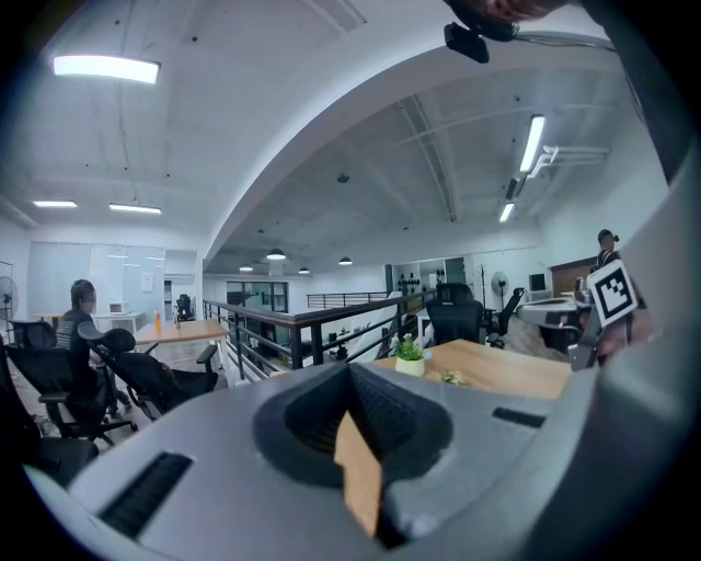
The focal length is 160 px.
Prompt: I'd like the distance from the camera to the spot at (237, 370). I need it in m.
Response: 1.734 m

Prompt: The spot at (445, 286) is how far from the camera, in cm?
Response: 125.6 cm

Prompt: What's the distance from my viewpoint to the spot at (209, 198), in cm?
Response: 309.6 cm

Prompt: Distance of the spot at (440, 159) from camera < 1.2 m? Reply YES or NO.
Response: NO

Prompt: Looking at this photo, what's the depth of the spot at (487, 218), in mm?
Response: 4405 mm

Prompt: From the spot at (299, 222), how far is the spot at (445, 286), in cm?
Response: 478.6 cm

